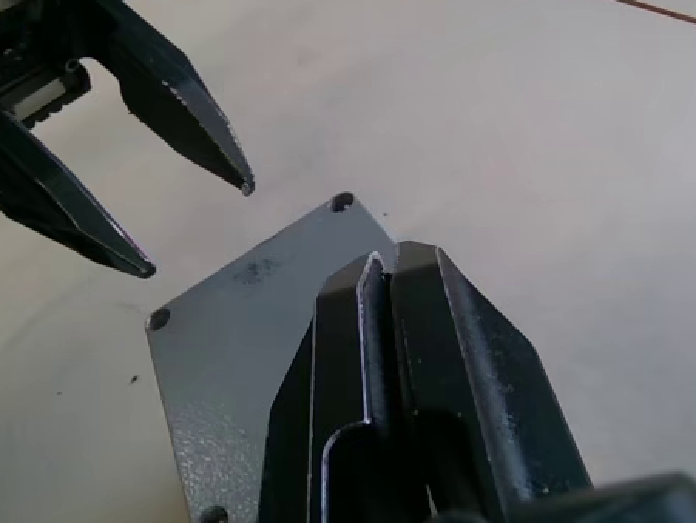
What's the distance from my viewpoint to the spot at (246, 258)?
About 161 mm.
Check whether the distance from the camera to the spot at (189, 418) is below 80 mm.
No.
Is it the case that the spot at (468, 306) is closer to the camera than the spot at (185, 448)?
Yes.
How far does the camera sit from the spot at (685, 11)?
About 259 mm.
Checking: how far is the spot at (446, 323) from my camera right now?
About 70 mm.
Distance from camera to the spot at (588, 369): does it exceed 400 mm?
No.
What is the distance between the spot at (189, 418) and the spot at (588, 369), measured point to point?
About 112 mm.
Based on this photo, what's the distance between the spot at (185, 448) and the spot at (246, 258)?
About 51 mm.
